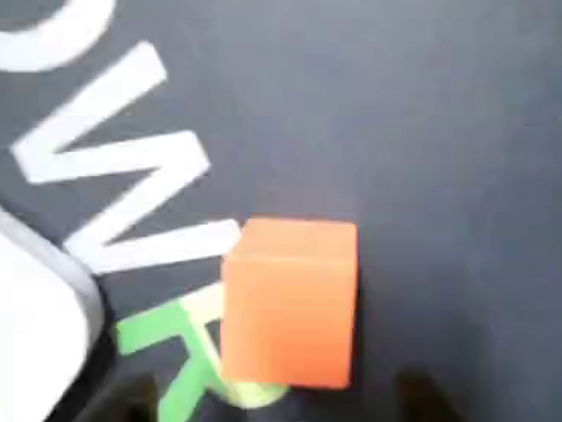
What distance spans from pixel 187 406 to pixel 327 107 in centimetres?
8.5

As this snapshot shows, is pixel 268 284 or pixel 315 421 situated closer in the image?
pixel 268 284

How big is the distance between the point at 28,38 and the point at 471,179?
0.333 ft

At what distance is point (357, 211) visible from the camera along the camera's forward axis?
4.74 inches

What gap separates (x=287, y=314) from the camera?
0.337ft

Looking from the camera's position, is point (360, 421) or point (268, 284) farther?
point (360, 421)

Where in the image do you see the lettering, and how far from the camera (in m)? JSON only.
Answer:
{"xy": [73, 103], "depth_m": 0.120}

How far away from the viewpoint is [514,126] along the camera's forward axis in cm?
11.1

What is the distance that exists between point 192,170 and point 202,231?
0.015 m

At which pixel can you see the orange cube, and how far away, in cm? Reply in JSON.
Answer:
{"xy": [287, 302], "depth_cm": 10.2}

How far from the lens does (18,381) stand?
0.146 m

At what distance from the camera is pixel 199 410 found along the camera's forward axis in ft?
0.468

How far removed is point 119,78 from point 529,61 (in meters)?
0.089

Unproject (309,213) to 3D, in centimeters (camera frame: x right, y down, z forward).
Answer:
(0.6, 0.1, 12.2)

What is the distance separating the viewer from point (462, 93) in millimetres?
110

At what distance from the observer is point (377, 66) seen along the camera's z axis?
110mm

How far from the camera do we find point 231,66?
11.4 centimetres

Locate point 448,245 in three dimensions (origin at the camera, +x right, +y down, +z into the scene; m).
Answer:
(0.039, 0.008, 0.120)
